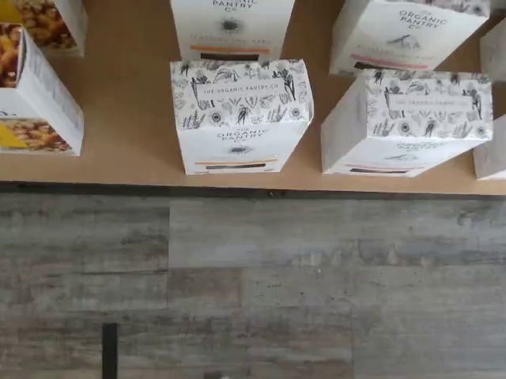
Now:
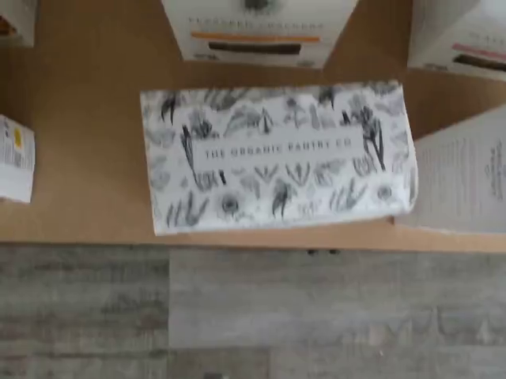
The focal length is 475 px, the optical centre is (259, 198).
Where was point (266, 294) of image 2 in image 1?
[238, 231]
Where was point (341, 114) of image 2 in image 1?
[272, 72]
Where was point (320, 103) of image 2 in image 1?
[262, 67]
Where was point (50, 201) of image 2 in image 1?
[93, 155]
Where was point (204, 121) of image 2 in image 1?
[203, 75]
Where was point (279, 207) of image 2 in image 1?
[241, 119]
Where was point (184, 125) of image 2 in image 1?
[193, 77]
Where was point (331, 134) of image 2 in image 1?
[268, 82]
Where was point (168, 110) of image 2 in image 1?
[185, 70]
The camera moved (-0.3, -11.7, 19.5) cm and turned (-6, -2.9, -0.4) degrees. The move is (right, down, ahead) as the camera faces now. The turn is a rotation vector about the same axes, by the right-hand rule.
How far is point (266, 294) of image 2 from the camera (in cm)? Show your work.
Same point in image 1: (238, 231)
Lens distortion: small
Without the rotation = (238, 231) rotated by (6, 2.9, 0.4) degrees = (262, 181)
Parallax in y = 181 − 294 = -113 px
Pixels from centre = 181 − 198 = -17 px
Depth = (focal length × move down − pixels from centre × move ahead) ÷ parallax = (475 × (-11.7) − (-17) × 19.5) ÷ (-113) = (-5557.5 − (-331.5)) ÷ (-113) = -5226 ÷ (-113) = 46.2 cm
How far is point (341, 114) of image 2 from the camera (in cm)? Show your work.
Same point in image 1: (272, 72)
Lens distortion: small
Without the rotation = (272, 72) rotated by (6, 2.9, 0.4) degrees = (298, 17)
Parallax in y = 17 − 114 = -97 px
Pixels from centre = 17 − 198 = -181 px
Depth = (focal length × move down − pixels from centre × move ahead) ÷ parallax = (475 × (-11.7) − (-181) × 19.5) ÷ (-97) = (-5557.5 − (-3529.5)) ÷ (-97) = -2028 ÷ (-97) = 20.9 cm
